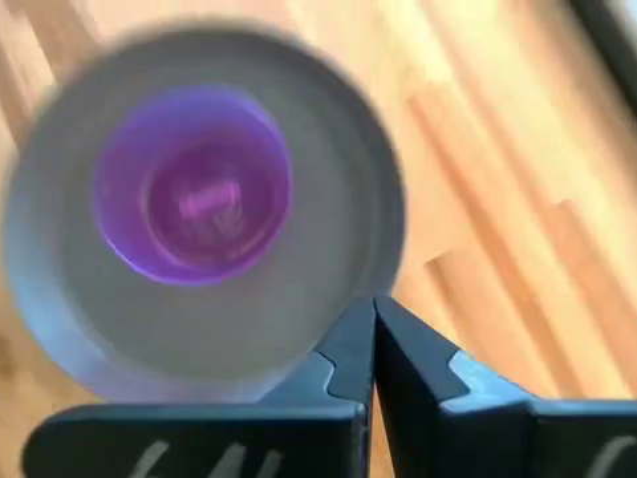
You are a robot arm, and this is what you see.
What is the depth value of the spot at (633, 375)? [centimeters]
28.7
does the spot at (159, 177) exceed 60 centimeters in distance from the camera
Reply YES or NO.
NO
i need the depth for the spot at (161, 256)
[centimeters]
29.8
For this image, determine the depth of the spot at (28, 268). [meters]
0.292
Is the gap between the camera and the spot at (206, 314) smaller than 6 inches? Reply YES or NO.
NO
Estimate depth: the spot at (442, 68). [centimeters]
31.6
